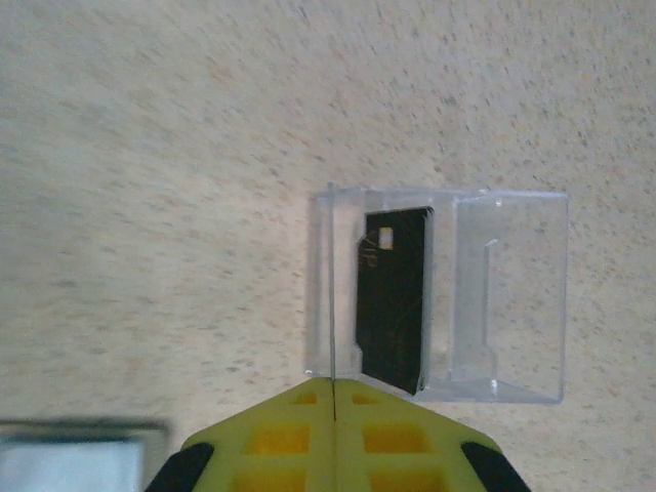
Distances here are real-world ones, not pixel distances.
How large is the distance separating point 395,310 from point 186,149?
0.142 meters

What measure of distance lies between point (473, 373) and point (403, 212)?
123mm

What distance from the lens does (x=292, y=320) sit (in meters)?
0.232

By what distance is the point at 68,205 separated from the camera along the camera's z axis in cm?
20.9

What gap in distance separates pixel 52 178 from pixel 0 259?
1.91 inches

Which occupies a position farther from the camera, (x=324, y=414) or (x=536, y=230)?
(x=536, y=230)

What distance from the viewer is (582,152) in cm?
27.1

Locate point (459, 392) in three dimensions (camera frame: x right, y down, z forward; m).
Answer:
(0.082, 0.089, 0.252)

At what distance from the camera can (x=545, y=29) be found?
10.46 inches

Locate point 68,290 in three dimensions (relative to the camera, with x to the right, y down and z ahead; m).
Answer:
(-0.137, 0.021, 0.209)

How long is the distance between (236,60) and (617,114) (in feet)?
0.851

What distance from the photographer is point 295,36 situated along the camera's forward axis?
23.2 centimetres

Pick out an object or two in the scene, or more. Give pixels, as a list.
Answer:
- clear plastic box (441, 298)

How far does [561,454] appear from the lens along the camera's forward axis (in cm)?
26.7

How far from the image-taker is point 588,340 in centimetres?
27.2

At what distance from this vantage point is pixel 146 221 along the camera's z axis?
21.6 cm

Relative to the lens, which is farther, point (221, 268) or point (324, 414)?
point (221, 268)

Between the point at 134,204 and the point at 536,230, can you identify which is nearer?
the point at 134,204
